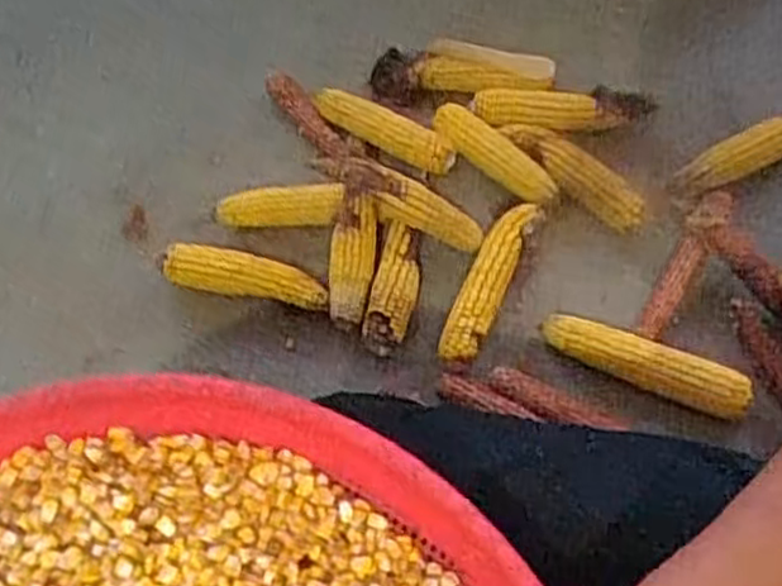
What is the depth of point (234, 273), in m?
0.943
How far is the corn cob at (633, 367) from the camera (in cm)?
88.7
